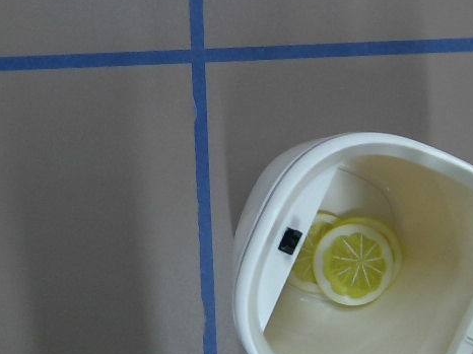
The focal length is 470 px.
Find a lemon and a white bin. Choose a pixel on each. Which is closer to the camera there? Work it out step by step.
Lemon: pixel (301, 275), depth ≈ 34.1 cm
White bin: pixel (442, 342), depth ≈ 25.5 cm
Depths: 25.5 < 34.1
Closer: white bin
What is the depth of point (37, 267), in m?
0.345
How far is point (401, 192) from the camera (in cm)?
33.2
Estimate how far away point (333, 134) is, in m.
0.346
